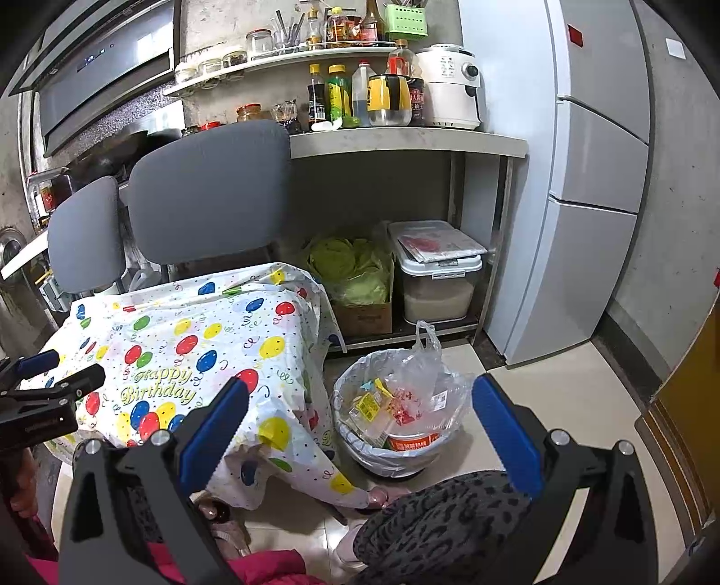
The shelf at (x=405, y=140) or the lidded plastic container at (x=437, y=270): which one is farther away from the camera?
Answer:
lidded plastic container
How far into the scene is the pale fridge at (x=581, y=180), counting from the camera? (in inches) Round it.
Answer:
19
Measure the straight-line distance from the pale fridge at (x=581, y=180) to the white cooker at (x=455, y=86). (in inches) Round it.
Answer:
18
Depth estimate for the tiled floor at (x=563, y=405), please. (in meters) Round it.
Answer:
0.70
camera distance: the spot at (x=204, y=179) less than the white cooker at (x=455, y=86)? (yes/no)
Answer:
Yes
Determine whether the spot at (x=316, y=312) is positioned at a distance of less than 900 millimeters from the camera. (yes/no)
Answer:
Yes
